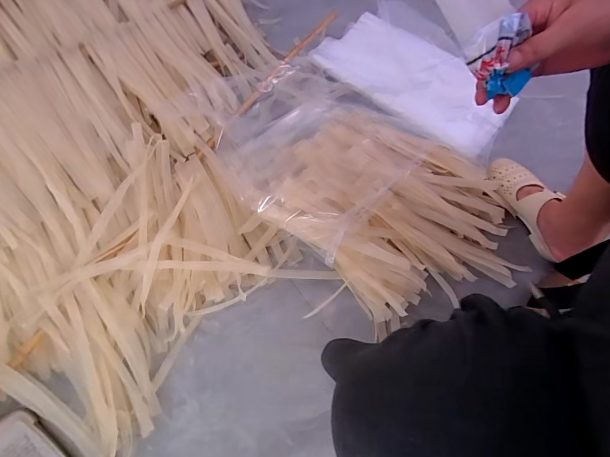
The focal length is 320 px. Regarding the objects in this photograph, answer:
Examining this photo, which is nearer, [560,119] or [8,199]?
[8,199]

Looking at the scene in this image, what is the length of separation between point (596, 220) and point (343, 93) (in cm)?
54.9

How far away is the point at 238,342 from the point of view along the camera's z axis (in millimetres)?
625

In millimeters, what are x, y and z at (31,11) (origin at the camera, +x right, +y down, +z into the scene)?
(-544, -434, 634)

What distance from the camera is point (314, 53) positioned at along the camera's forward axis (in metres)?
0.826

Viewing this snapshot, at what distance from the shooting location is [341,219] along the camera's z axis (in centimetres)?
60.2

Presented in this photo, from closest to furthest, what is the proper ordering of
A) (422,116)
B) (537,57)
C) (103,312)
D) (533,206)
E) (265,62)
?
1. (537,57)
2. (103,312)
3. (533,206)
4. (422,116)
5. (265,62)

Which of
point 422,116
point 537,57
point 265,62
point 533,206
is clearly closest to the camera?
point 537,57

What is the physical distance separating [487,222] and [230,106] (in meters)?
0.604

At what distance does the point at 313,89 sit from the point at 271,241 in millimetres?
397

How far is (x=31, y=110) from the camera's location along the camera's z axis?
604mm

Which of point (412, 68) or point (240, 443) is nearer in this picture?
point (240, 443)

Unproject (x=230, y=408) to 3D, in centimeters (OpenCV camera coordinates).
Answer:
(-14.1, 34.1, 60.4)

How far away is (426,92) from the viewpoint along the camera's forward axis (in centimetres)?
73.6

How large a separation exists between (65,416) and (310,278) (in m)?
0.509

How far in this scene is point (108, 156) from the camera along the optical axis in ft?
2.167

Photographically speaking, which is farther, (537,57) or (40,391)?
(40,391)

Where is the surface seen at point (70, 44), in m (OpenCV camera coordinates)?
(-0.477, -0.376, 0.648)

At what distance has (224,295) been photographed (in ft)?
2.024

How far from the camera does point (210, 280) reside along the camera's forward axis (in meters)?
0.616

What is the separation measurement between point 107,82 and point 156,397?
64.0 centimetres

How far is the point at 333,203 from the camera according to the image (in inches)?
23.98

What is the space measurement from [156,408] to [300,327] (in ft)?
0.976
